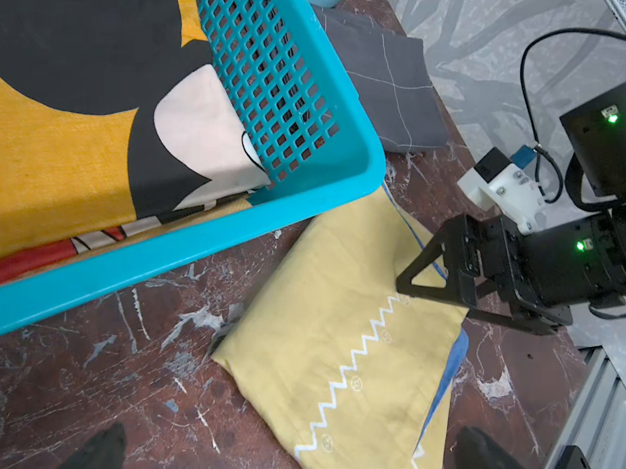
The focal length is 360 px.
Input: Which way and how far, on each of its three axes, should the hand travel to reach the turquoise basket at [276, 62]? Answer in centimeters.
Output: 0.8 cm to the left / 7.8 cm up / 23.4 cm forward.
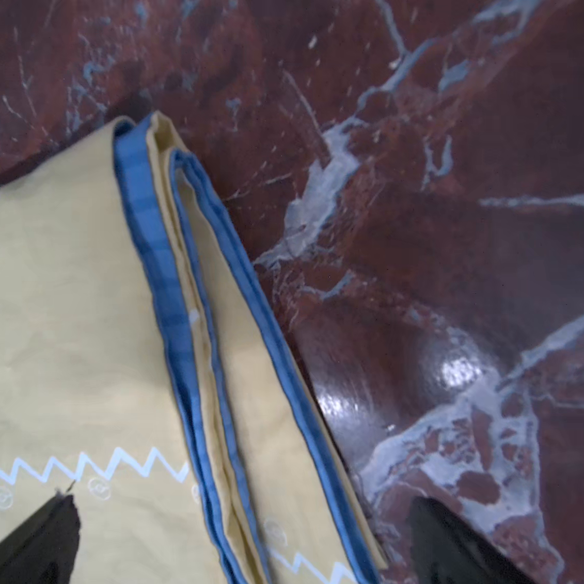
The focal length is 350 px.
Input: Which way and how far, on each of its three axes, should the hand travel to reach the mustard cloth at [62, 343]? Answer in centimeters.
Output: 7.0 cm to the left / 1.9 cm up / 5.0 cm forward.
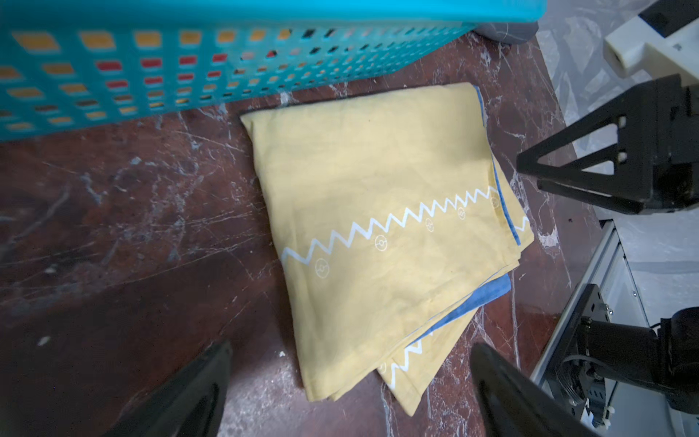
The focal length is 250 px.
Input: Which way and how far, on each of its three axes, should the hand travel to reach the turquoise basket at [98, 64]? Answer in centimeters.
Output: 7.0 cm to the left / 9.3 cm up / 1.7 cm forward.
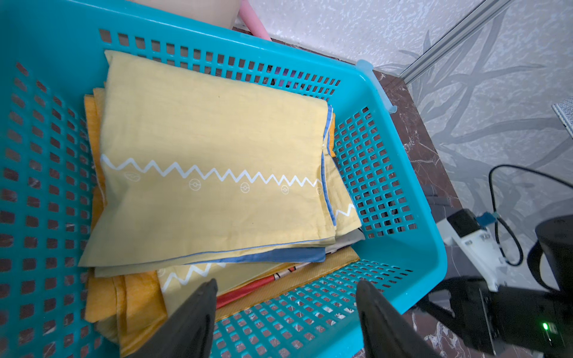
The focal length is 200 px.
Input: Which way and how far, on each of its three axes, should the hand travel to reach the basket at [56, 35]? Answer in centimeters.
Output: 15.9 cm to the left / 10.8 cm up / 10.4 cm forward.
